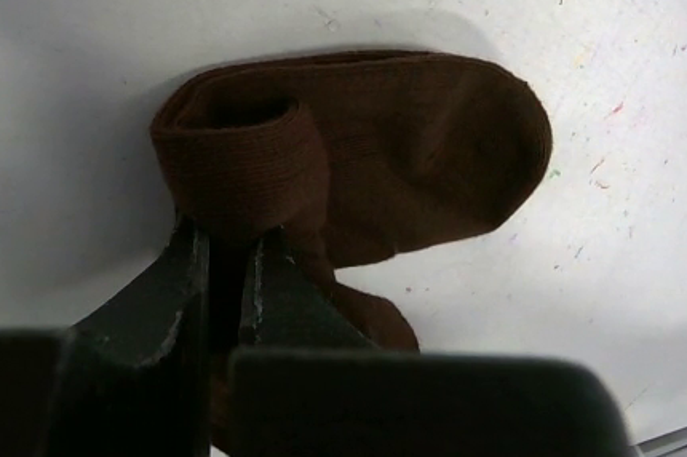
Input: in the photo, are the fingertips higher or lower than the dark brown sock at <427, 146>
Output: lower
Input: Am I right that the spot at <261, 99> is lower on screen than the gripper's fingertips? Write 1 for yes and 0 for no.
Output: 0
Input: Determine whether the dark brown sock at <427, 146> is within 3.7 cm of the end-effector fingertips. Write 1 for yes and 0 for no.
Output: 0
